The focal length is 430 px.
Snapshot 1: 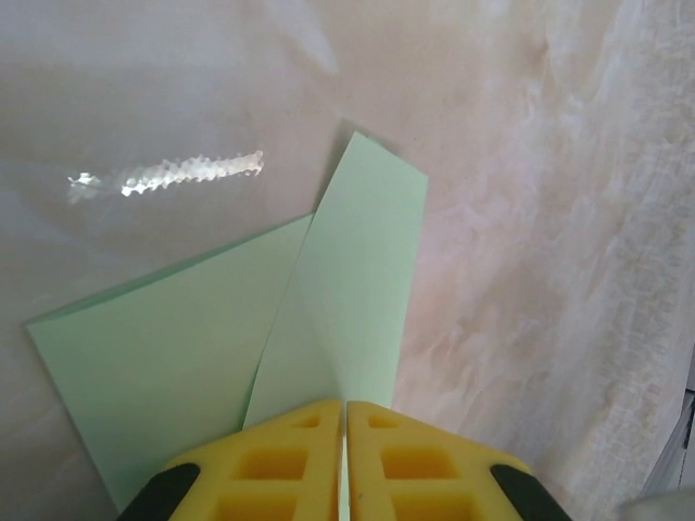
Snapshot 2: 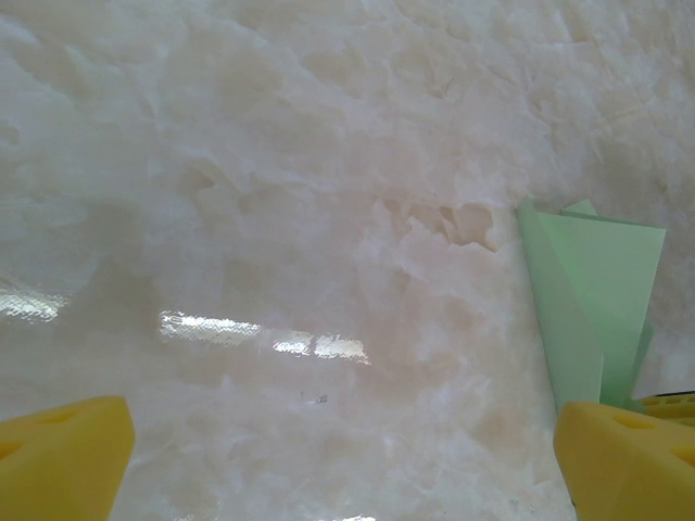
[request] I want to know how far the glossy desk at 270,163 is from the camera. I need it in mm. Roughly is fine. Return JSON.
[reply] {"value_mm": 192}
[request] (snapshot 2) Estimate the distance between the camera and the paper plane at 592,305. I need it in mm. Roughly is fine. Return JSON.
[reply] {"value_mm": 243}
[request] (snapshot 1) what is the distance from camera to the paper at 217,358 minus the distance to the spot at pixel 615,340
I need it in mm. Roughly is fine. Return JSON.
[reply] {"value_mm": -163}
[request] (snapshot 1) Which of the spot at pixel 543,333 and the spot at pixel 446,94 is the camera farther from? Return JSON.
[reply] {"value": "spot at pixel 543,333"}
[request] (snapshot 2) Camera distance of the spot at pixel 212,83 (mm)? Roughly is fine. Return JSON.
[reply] {"value_mm": 183}
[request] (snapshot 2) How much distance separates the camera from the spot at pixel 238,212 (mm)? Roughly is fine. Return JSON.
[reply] {"value_mm": 183}
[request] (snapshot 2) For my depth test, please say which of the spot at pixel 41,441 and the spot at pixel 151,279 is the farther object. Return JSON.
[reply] {"value": "spot at pixel 151,279"}
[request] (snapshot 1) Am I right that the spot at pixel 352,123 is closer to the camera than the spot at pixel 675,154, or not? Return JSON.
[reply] {"value": true}
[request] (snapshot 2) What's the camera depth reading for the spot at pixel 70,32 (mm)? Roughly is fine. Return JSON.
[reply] {"value_mm": 160}
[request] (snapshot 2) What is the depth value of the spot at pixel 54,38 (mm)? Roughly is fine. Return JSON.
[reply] {"value_mm": 158}
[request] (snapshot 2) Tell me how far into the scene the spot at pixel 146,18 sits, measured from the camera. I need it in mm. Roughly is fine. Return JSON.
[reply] {"value_mm": 173}
